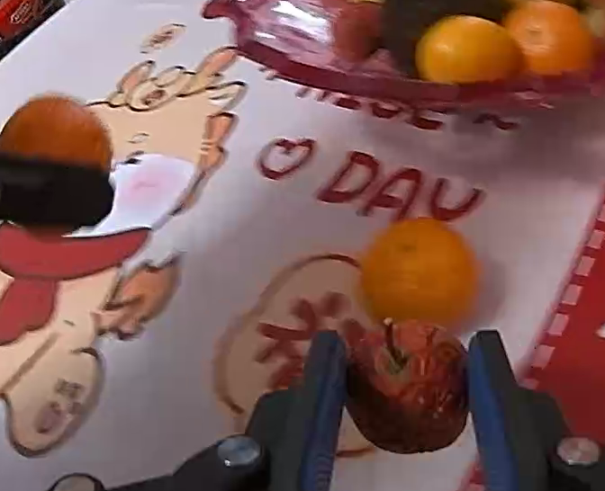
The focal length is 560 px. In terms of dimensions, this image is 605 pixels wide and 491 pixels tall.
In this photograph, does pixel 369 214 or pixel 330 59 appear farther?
pixel 330 59

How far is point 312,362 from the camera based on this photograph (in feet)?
0.369

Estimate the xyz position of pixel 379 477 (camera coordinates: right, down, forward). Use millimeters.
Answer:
(23, 77, 169)

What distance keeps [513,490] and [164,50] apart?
40.3 centimetres

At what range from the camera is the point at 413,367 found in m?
0.116

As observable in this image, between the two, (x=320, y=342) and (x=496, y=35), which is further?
(x=496, y=35)

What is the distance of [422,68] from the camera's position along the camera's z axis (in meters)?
0.190

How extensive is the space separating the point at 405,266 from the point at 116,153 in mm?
231

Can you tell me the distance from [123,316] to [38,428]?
0.229 ft

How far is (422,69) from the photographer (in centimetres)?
19.1

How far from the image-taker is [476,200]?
22.1 cm

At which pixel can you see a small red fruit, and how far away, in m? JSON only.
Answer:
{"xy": [404, 385], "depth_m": 0.115}

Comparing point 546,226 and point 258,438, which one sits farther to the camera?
point 546,226

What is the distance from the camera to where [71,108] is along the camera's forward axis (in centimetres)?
15.8

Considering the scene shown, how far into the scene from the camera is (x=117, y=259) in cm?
27.5

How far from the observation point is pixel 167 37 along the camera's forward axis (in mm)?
416

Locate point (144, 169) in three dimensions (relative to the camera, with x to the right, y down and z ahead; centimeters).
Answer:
(-9.4, -4.3, 31.2)

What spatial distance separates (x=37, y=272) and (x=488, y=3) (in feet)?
0.894
